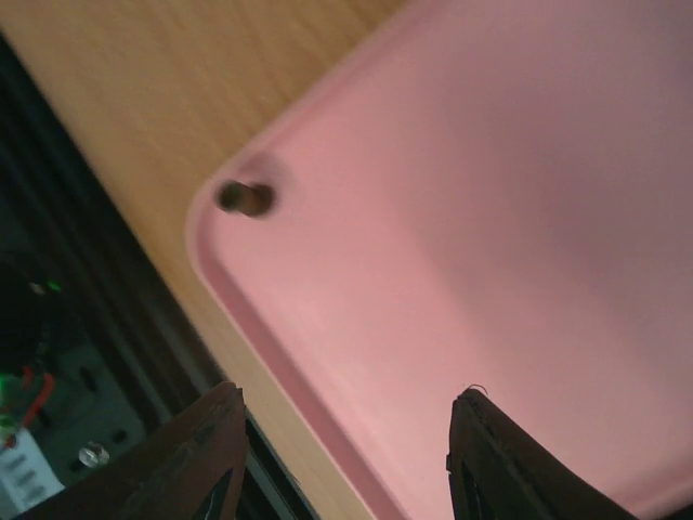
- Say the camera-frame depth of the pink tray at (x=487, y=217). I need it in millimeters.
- Roughly 183 millimeters
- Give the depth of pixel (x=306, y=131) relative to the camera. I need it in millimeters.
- Roughly 196 millimeters
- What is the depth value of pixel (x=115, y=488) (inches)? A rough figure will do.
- Roughly 2 inches
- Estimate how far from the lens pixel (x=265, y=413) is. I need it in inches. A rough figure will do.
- Roughly 8 inches
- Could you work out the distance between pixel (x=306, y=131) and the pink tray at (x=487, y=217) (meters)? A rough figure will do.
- Roughly 0.09 meters
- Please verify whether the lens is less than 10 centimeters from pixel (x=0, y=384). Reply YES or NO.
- NO
